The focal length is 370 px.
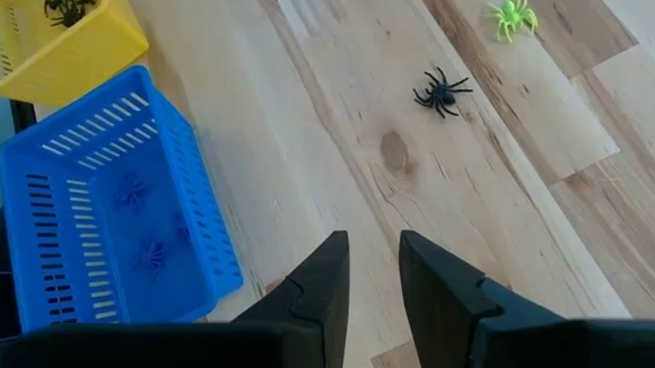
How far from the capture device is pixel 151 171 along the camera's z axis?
0.27m

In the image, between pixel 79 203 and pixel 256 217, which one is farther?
pixel 79 203

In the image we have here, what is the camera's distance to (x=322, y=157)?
0.789ft

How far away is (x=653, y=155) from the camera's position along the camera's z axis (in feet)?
0.62

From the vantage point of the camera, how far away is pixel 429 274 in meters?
0.08

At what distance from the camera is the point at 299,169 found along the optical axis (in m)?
0.24

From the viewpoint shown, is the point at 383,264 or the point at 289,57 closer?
the point at 383,264

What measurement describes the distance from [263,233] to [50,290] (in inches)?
4.99

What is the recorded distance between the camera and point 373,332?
209 mm

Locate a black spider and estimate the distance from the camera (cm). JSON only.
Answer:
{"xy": [440, 92], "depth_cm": 22.4}

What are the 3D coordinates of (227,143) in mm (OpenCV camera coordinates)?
(-70, -28, 262)

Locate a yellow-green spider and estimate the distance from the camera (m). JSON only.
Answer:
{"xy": [512, 15], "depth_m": 0.223}

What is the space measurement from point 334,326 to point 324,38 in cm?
23.0

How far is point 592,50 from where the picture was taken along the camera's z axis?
0.21 metres

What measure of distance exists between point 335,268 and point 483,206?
0.16m

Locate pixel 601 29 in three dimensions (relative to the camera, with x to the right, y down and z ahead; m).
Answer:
(0.163, -0.092, 0.210)

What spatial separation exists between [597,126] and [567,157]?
2.4 cm

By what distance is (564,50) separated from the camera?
213 mm

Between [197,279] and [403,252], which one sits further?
[197,279]
